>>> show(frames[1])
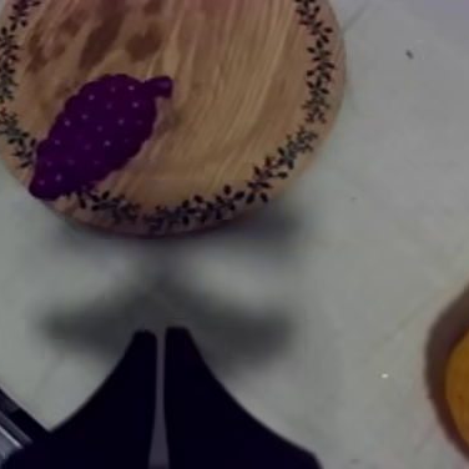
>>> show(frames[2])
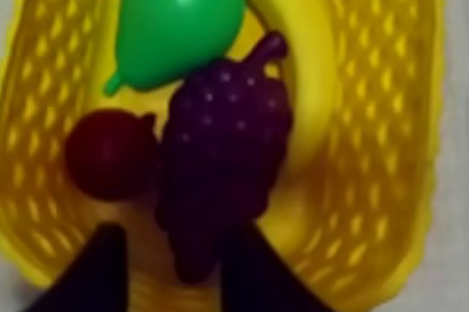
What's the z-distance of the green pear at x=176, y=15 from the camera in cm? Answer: About 28.9cm from the camera.
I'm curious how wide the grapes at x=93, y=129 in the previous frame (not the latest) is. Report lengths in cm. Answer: I'd put it at 6.2cm.
